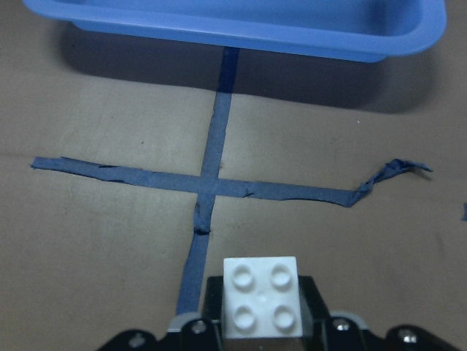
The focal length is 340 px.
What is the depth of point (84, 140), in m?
0.20
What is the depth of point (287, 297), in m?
0.14
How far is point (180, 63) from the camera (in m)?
0.23
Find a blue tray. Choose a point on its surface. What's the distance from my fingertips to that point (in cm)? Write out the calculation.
Where the fingertips would meet: pixel (260, 300), depth ≈ 16.0 cm
Blue tray: pixel (341, 34), depth ≈ 18.6 cm
Forward = object depth - fingertip depth = 18.6 - 16.0 = 2.6 cm
Right of the fingertips ≈ 4.6 cm
Down from the fingertips ≈ -13.6 cm
Straight-line distance = √(forward² + right² + down²) = √(2.6² + 4.6² + (-13.6)²) = 14.6 cm
